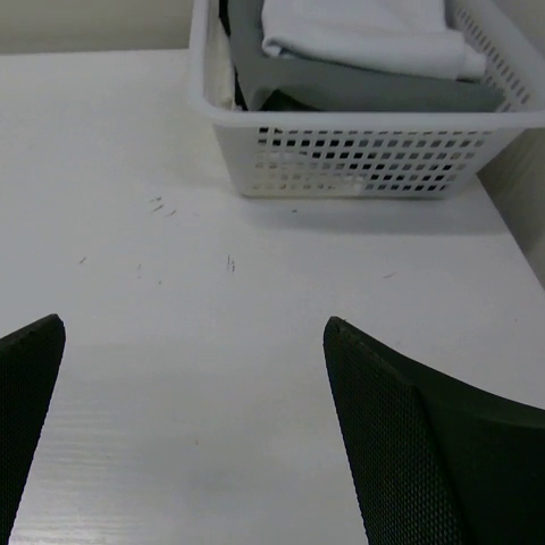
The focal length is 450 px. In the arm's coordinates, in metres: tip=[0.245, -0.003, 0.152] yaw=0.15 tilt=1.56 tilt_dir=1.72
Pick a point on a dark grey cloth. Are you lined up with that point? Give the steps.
Dark grey cloth: pixel (274, 84)
Going straight down, the gripper lands at: (211, 456)
Offset right in the picture ≈ 0.049 m
Offset up in the picture ≈ 0.216 m
Picture right, in the arm's axes = (cos(yaw), sin(yaw)) = (cos(0.15), sin(0.15)) = (0.989, 0.149)
Picture up, in the arm's axes = (-sin(yaw), cos(yaw)) = (-0.149, 0.989)
Move = offset right × picture right + offset up × picture up = 0.049 × (0.989, 0.149) + 0.216 × (-0.149, 0.989) = (0.016, 0.221) m
New position = tip + move = (0.245, -0.003) + (0.016, 0.221) = (0.261, 0.218) m
Length of the move = √(0.016² + 0.221²) = 0.222 m
Lined up (within 0.02 m)? 0.222 ≥ 0.02, so no
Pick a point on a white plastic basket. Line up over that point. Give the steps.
White plastic basket: pixel (296, 153)
Going straight down, the gripper lands at: (211, 456)
Offset right in the picture ≈ 0.066 m
Offset up in the picture ≈ 0.195 m
Picture right, in the arm's axes = (cos(yaw), sin(yaw)) = (cos(0.15), sin(0.15)) = (0.989, 0.149)
Picture up, in the arm's axes = (-sin(yaw), cos(yaw)) = (-0.149, 0.989)
Move = offset right × picture right + offset up × picture up = 0.066 × (0.989, 0.149) + 0.195 × (-0.149, 0.989) = (0.036, 0.203) m
New position = tip + move = (0.245, -0.003) + (0.036, 0.203) = (0.281, 0.200) m
Length of the move = √(0.036² + 0.203²) = 0.206 m
Lined up already (within 0.02 m)? 0.206 ≥ 0.02, so no
